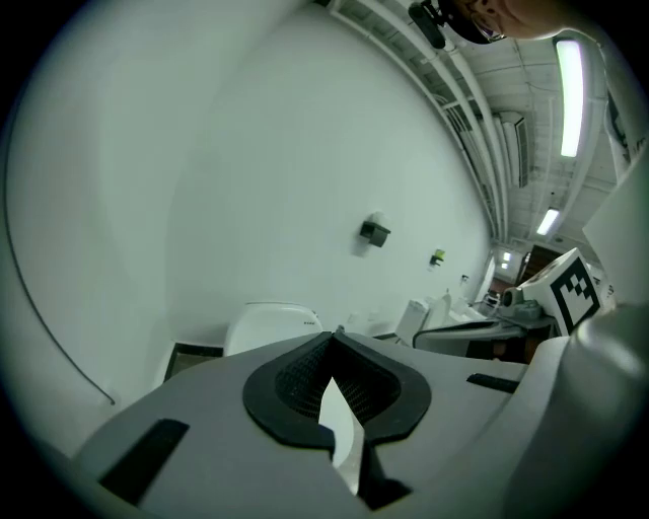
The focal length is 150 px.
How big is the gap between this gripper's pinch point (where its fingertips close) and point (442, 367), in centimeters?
7.4

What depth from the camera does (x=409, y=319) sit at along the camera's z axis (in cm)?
111.6

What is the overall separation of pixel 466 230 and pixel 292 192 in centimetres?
283.4

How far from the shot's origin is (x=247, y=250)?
0.740 metres

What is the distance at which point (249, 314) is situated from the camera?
500mm

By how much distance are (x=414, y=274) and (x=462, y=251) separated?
1598 mm

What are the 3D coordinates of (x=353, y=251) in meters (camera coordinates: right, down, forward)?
(0.171, -0.040, 1.054)

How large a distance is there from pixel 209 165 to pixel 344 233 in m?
0.828

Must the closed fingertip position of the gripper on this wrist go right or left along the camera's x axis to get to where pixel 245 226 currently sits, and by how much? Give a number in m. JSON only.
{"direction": "left", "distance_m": 0.420}

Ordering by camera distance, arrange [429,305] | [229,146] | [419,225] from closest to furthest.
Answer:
[229,146]
[429,305]
[419,225]

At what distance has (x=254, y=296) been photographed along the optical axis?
0.820 m

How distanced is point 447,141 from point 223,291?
8.284 feet

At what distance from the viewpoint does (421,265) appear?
1.548 m

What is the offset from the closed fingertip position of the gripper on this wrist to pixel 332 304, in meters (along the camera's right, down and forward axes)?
(0.017, 0.295, 0.995)

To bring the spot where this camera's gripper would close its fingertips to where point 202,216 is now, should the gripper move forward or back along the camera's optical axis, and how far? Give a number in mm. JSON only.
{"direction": "forward", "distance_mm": 477}

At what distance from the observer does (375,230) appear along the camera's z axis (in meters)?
0.959

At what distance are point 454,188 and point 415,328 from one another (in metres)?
1.771

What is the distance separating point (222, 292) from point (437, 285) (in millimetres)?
2502

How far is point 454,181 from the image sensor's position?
1490 millimetres

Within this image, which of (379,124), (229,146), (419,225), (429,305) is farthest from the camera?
(419,225)

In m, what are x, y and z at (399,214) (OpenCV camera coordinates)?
(0.569, -0.351, 1.158)

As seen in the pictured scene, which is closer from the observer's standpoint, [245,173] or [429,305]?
[245,173]

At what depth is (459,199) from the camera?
1.656 meters

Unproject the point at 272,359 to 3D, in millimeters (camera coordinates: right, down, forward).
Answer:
(-27, 49, 64)

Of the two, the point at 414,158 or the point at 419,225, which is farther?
the point at 419,225

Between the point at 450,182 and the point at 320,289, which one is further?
the point at 450,182

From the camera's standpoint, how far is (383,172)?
0.980 metres
